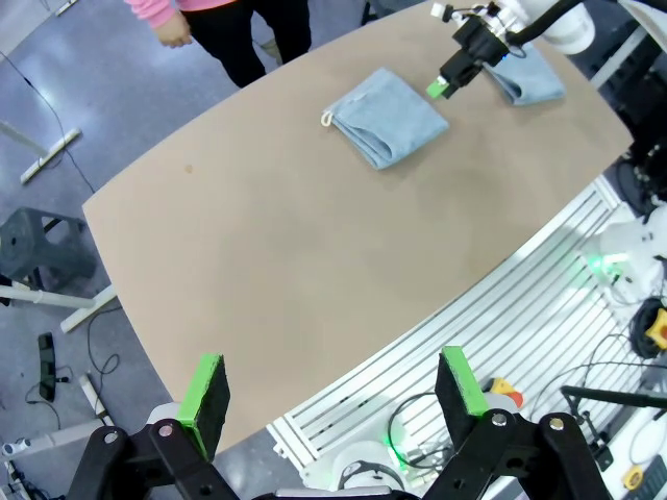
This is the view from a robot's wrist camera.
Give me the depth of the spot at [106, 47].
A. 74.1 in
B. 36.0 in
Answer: A
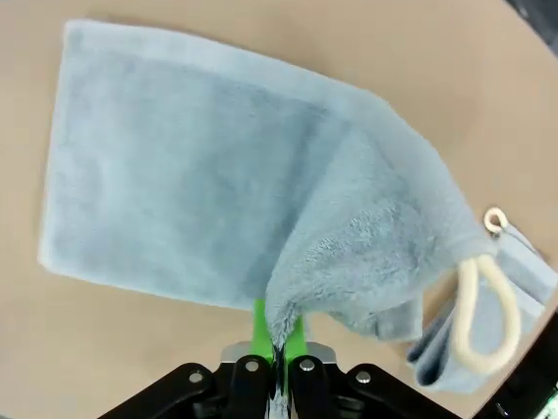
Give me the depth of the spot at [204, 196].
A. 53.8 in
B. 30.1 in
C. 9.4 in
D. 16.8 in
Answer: C
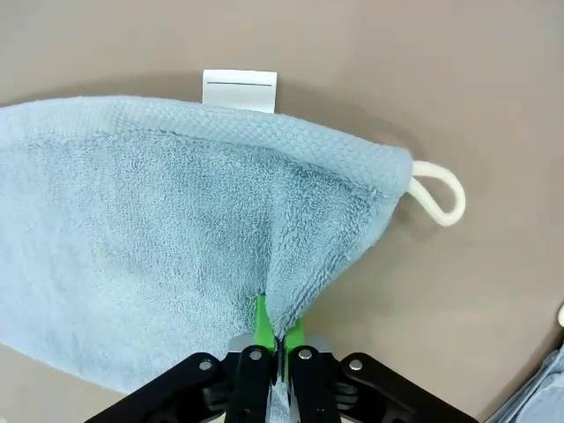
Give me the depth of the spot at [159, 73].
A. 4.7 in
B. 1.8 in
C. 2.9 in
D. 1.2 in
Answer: A
